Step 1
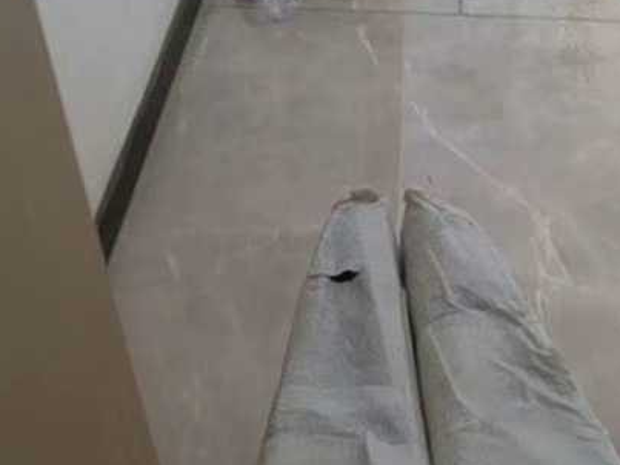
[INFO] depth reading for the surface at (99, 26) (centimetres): 104
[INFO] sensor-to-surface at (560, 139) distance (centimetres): 119
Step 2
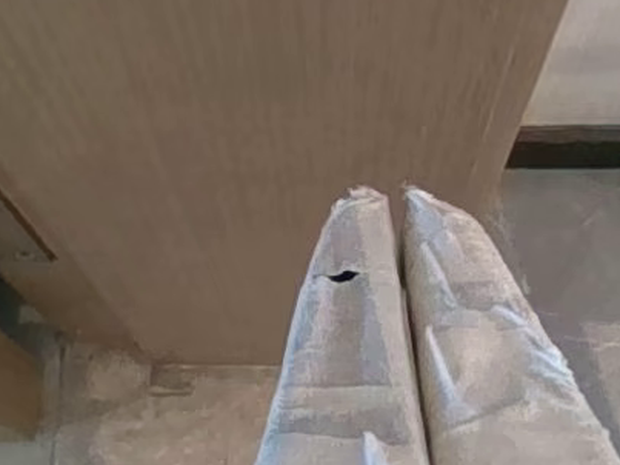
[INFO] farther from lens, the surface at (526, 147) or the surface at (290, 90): surface at (526, 147)
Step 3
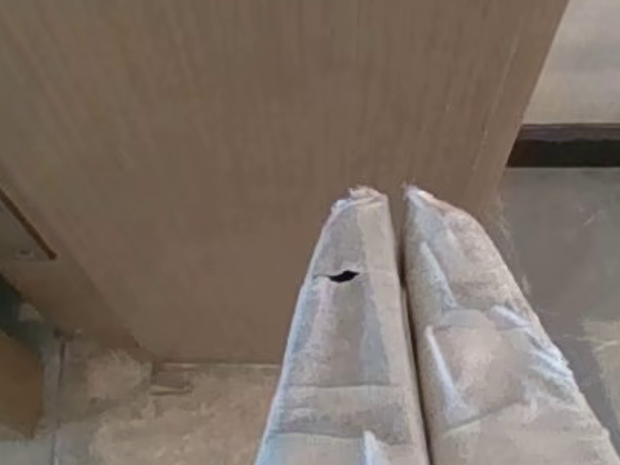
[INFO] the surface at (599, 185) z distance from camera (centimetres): 74
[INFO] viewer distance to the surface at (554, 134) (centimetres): 72
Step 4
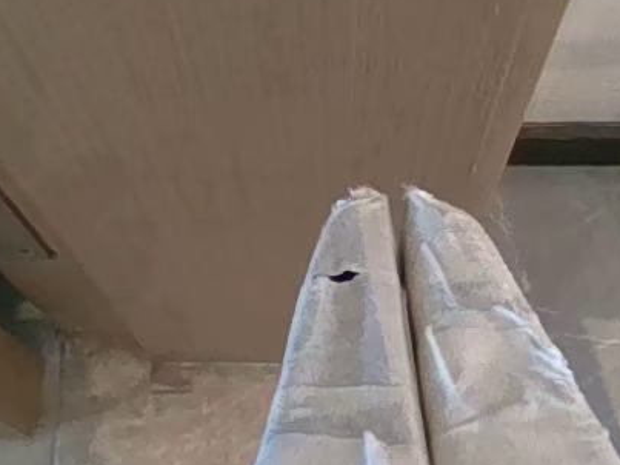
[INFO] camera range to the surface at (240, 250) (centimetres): 47
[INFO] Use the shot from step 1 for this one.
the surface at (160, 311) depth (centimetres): 101
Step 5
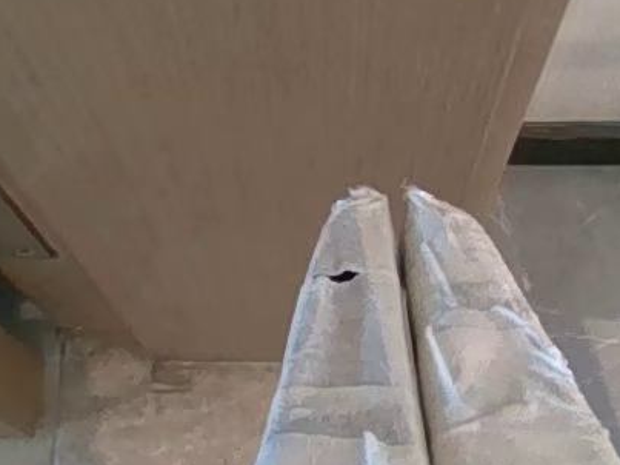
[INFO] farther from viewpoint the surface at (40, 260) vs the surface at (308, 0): surface at (40, 260)
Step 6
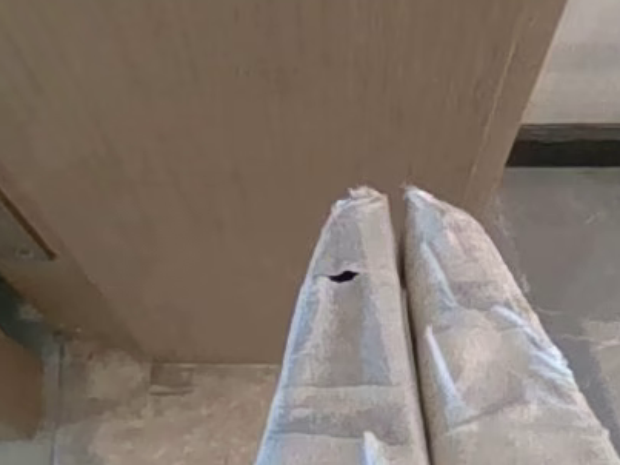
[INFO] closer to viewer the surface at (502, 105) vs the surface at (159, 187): surface at (502, 105)
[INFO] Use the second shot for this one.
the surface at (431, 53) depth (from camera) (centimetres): 30
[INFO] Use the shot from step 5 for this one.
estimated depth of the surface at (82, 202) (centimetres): 42
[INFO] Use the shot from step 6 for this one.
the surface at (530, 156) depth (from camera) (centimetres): 74
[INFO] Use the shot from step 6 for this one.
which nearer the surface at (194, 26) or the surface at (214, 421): surface at (194, 26)
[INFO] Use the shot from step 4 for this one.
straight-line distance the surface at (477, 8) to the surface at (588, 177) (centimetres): 49
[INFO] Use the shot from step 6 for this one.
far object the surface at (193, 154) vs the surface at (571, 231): surface at (571, 231)
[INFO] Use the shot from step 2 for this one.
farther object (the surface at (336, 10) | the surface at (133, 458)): surface at (133, 458)
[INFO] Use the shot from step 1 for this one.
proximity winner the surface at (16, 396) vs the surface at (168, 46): surface at (16, 396)
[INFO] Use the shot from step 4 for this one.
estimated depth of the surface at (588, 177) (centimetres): 74
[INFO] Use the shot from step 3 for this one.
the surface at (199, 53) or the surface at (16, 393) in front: surface at (199, 53)
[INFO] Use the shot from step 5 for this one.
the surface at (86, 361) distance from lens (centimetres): 68
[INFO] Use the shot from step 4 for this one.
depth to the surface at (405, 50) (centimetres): 30
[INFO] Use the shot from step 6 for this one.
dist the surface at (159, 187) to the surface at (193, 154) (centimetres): 4
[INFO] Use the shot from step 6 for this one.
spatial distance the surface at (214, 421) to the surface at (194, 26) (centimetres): 43
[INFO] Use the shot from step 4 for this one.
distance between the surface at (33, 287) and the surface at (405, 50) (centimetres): 32
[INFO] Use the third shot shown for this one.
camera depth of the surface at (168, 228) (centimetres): 45
